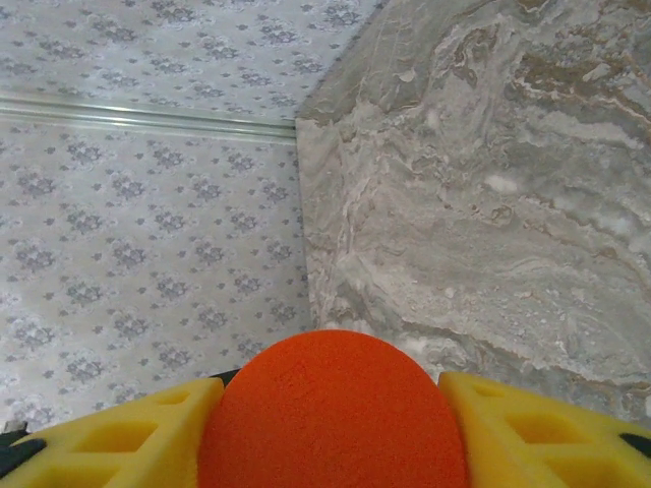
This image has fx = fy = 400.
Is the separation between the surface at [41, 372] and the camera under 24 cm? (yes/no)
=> No.
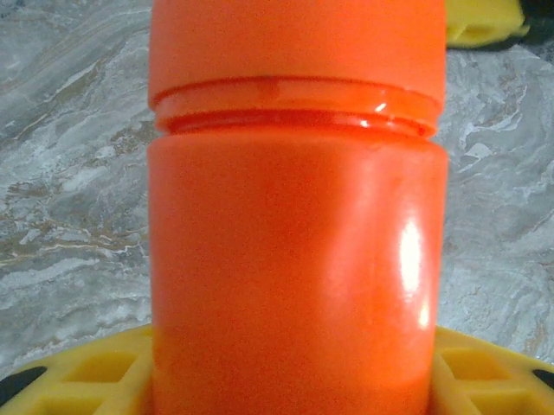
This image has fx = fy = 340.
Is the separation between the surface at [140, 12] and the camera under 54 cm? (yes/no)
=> Yes.
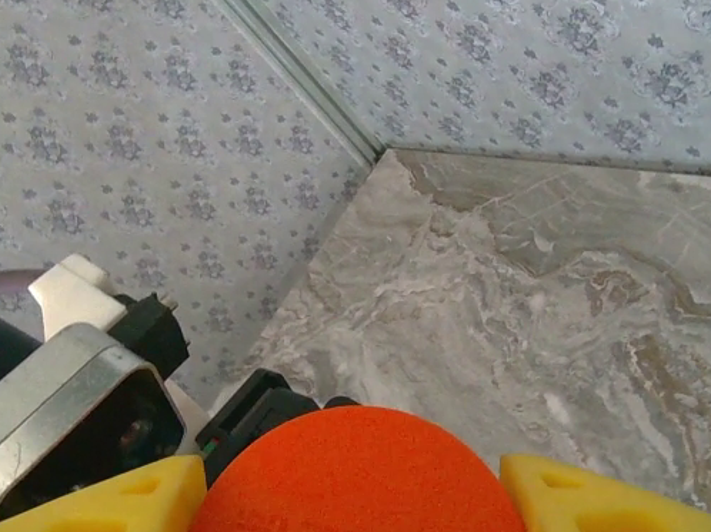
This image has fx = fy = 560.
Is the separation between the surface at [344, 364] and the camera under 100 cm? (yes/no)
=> Yes.
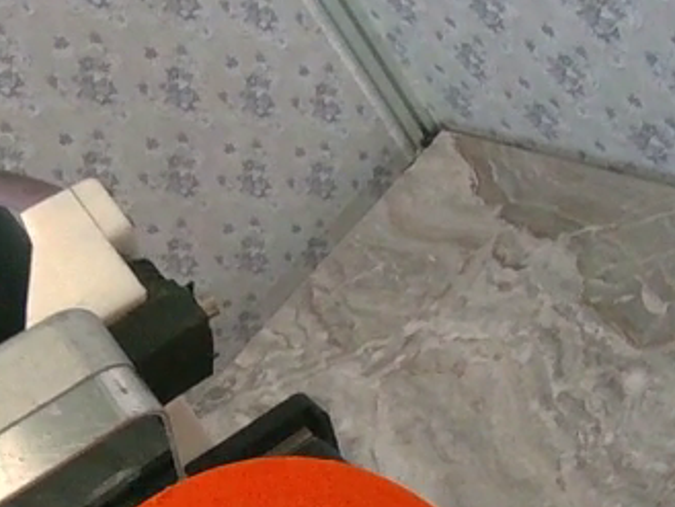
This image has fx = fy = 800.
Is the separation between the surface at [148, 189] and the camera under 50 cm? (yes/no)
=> No.
